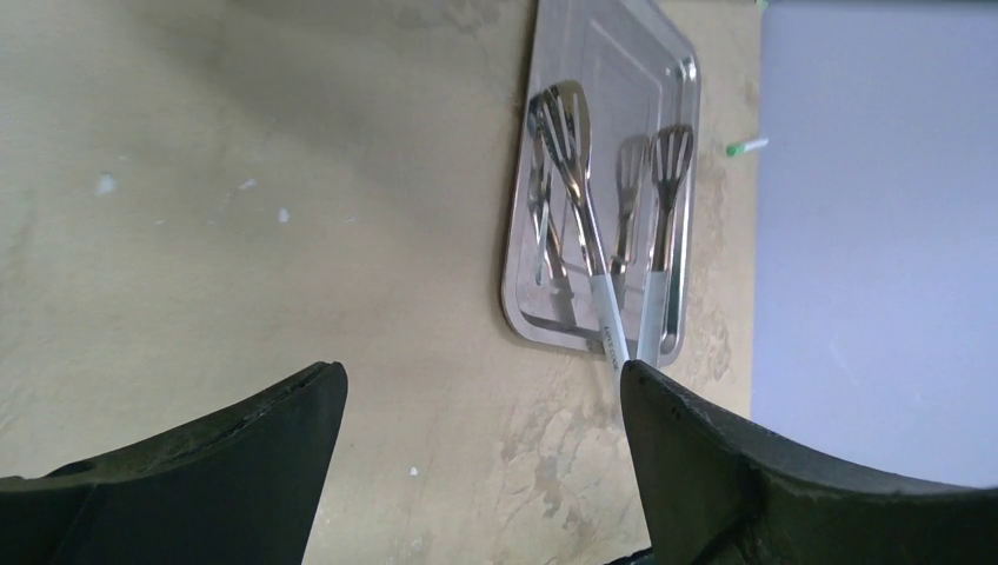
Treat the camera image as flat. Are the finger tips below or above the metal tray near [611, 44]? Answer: In the camera image, the finger tips are below the metal tray near [611, 44].
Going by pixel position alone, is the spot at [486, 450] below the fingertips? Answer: Yes.
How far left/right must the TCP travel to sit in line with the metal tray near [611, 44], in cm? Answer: Looks like 10.4 cm right.
